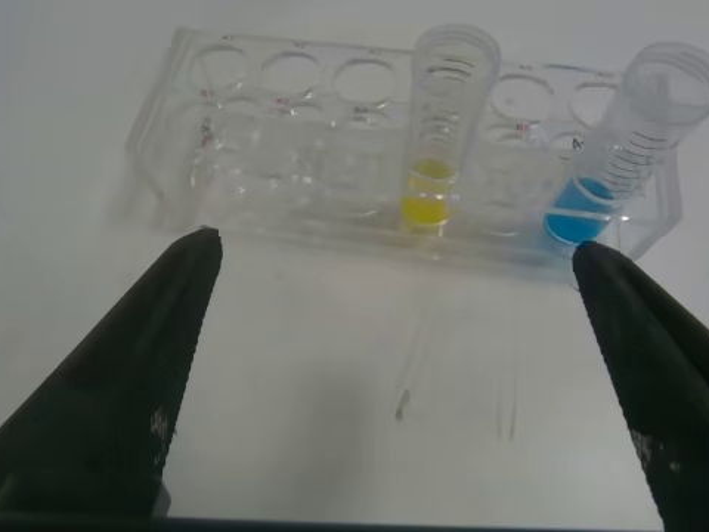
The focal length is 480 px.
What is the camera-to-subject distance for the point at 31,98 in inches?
12.69

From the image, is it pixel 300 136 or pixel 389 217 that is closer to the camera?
pixel 389 217

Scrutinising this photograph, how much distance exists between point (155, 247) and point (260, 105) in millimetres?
113

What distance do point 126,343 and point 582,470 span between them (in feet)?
0.704

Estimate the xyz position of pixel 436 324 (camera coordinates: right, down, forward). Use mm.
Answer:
(43, 30, 249)

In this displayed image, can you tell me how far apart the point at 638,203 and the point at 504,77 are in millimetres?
119

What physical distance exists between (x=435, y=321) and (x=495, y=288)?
0.124 feet

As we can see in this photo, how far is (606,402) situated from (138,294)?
22.3 centimetres

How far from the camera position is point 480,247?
26.5cm

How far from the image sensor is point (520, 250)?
26.4 cm

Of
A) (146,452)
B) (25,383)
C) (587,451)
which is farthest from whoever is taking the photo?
(25,383)

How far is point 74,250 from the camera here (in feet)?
0.899

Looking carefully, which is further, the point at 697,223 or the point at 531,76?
the point at 531,76

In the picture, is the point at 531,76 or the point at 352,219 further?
the point at 531,76

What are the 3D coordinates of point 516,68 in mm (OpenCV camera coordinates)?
(109, -133, 323)

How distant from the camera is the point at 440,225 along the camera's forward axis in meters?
0.264

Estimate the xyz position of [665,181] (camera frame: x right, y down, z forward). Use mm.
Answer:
(185, -51, 282)

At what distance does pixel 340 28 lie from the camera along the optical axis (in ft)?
1.125

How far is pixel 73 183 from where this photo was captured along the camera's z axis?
0.293 metres

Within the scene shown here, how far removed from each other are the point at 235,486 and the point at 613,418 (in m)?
0.182

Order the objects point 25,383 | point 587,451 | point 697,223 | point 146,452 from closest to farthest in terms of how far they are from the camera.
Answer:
point 146,452
point 587,451
point 25,383
point 697,223

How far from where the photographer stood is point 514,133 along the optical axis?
29.8cm

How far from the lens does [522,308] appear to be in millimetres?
251
